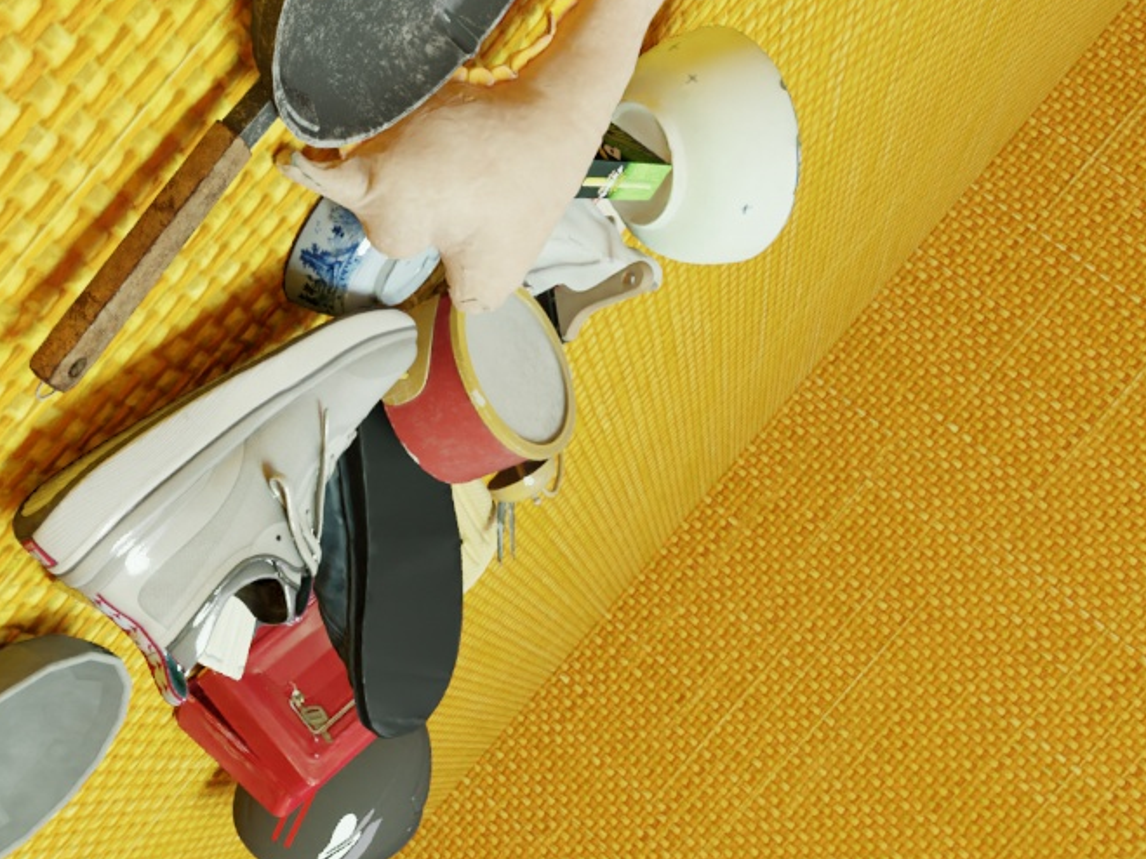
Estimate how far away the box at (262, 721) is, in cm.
123.6
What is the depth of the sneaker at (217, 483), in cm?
82.8
